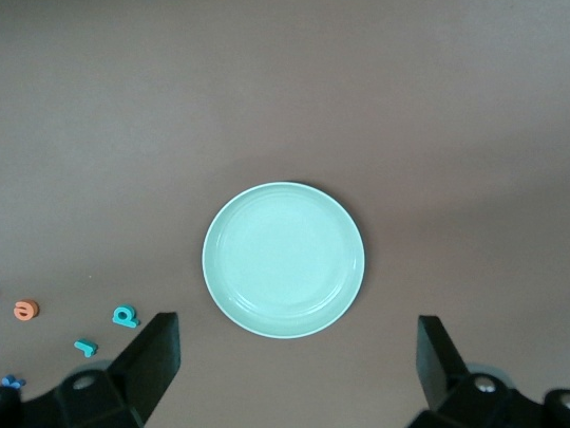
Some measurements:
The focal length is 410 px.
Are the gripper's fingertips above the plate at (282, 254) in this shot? No.
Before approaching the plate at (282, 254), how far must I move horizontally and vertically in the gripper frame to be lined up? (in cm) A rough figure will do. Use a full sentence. The sideways and vertical offset from the gripper's axis to the plate at (282, 254) is 5 centimetres left and 8 centimetres down.
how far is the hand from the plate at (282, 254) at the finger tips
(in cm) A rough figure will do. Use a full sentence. The plate at (282, 254) is located 36 centimetres from the end effector's fingertips.
